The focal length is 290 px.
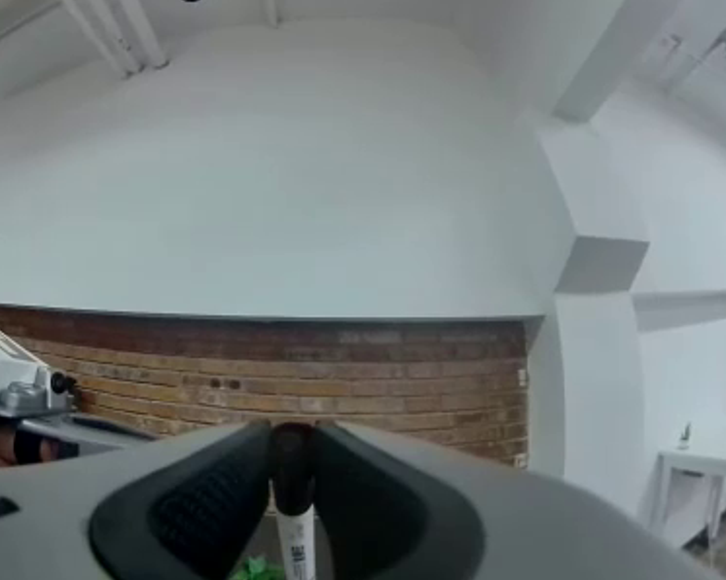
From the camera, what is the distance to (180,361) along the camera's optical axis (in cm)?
91.5

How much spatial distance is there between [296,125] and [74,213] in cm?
104.9

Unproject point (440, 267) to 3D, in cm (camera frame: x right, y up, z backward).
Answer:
(25.6, 7.2, -98.3)

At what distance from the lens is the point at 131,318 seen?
3.027 ft

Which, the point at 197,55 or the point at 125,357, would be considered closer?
the point at 125,357

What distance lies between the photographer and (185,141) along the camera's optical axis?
1.002 m

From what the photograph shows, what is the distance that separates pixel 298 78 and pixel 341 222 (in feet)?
2.585

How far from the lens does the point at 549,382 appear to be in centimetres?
95.2

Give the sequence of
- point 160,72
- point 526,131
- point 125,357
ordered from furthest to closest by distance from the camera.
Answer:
point 160,72 > point 526,131 > point 125,357

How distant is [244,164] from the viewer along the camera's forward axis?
996mm

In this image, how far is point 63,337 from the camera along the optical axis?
0.845 metres

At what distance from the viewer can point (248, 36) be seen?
123.5cm

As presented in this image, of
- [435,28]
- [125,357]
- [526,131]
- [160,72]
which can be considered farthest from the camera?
[435,28]

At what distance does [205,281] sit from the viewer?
865 mm

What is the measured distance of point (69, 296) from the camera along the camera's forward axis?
30.33 inches

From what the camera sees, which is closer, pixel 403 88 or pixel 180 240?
pixel 180 240

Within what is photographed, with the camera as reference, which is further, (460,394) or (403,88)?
(403,88)

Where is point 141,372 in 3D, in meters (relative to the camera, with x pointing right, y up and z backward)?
(-0.813, -0.326, -0.879)

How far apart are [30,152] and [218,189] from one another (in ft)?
4.581

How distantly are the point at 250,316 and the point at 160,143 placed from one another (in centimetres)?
89.8

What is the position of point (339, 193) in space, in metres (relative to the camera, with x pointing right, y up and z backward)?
(-0.074, 0.338, -1.006)

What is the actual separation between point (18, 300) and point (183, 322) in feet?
2.704

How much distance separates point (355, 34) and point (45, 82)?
224.8 centimetres
